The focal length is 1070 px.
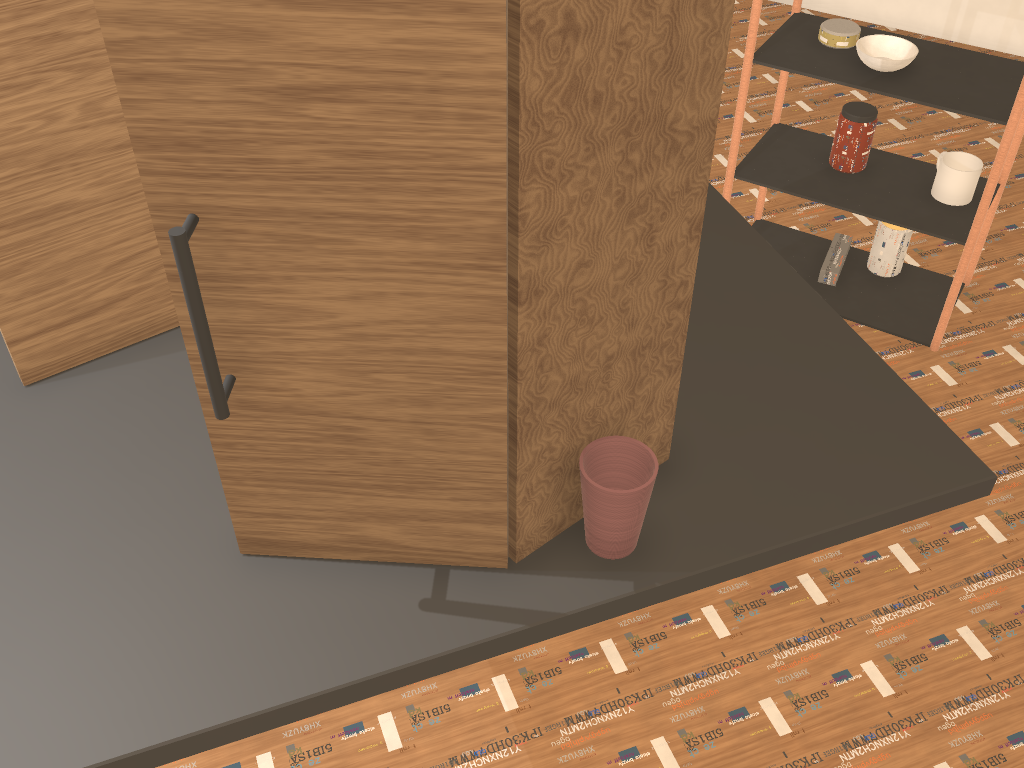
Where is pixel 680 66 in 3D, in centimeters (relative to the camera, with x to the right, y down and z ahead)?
(11.7, -22.0, 73.7)

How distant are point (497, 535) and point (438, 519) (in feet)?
0.17

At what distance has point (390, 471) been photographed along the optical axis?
0.87 metres

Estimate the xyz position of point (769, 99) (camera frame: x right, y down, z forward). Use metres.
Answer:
(0.801, -0.885, 3.316)

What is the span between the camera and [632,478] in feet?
3.10

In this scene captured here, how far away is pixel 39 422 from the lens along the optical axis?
3.551 ft

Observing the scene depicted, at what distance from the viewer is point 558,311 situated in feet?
2.60

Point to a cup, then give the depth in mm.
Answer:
[611, 507], 896 mm

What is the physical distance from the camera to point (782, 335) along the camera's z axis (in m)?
1.19

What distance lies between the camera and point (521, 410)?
82.8 cm

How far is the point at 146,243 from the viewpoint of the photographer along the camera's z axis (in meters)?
1.11

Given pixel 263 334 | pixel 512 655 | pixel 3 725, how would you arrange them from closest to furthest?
pixel 263 334 → pixel 3 725 → pixel 512 655

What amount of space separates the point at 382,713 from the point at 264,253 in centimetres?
118.8

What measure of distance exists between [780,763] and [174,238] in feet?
4.48

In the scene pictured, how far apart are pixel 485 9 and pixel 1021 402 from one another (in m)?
2.04

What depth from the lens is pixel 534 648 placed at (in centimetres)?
183.1

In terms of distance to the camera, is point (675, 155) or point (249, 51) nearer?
point (249, 51)

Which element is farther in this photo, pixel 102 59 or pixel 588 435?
pixel 102 59
